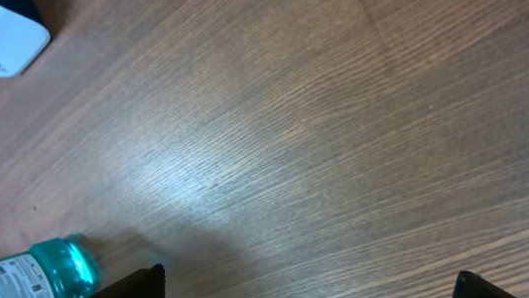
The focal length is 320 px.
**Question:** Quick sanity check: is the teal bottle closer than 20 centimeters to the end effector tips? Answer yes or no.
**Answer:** no

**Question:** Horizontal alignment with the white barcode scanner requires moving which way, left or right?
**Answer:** left

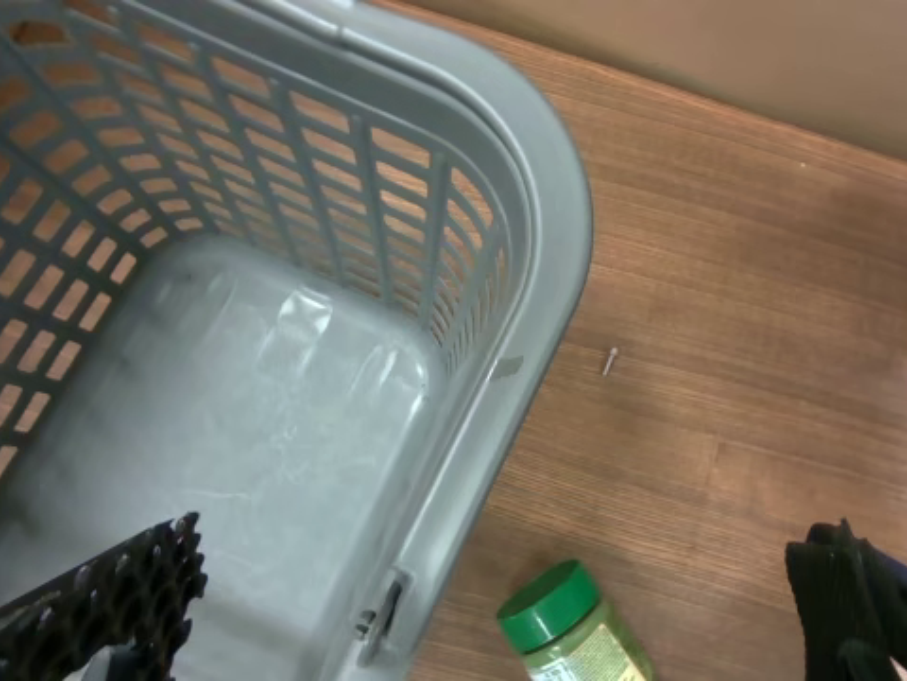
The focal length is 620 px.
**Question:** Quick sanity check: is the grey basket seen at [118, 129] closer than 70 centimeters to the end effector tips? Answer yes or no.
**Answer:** yes

